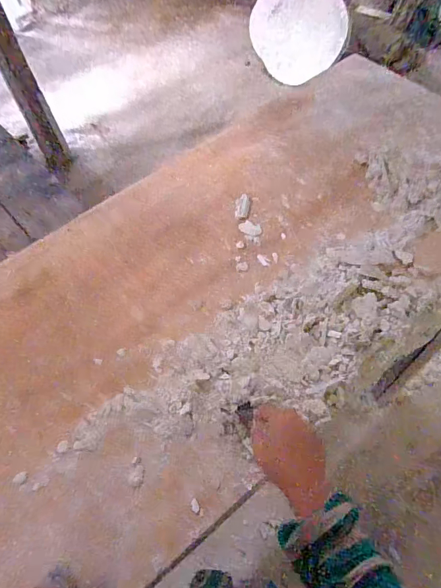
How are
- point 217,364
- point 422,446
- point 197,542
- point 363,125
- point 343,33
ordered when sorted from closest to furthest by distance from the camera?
point 197,542 < point 217,364 < point 363,125 < point 422,446 < point 343,33

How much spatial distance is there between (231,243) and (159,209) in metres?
0.17

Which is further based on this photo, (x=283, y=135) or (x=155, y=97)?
(x=155, y=97)

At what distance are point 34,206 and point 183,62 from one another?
176.0cm

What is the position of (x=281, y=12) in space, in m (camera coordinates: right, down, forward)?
(0.327, -1.494, 2.306)

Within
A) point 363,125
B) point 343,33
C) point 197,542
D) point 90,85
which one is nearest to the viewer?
point 197,542

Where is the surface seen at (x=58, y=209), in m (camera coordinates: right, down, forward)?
(-0.503, -0.256, 1.286)

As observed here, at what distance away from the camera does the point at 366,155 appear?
836mm

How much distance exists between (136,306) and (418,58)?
7.998 feet

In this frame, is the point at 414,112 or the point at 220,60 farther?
the point at 220,60

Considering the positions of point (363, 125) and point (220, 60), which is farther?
point (220, 60)

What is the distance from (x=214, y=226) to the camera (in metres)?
0.78

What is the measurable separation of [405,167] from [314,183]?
0.588 feet

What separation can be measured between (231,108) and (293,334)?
203.2cm

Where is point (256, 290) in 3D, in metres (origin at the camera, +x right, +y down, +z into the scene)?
(0.062, -0.005, 0.689)

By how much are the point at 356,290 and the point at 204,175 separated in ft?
1.29

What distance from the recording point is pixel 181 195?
0.83 metres

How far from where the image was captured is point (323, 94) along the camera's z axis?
101.4 cm

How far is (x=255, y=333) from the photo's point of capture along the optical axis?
0.64 m

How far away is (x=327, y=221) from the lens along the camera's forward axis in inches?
29.96

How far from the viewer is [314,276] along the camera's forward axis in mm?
691

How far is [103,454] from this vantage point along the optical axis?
553 millimetres

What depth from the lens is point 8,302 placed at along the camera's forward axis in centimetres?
68.7
